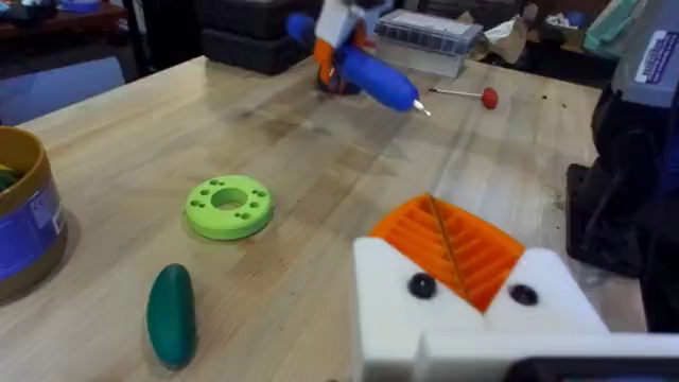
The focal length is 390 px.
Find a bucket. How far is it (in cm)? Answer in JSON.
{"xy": [27, 227], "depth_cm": 29.6}
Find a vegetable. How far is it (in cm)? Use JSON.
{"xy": [171, 314], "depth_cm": 28.5}
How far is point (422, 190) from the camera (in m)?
0.484
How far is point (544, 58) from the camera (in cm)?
143.5
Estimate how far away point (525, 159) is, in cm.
56.4
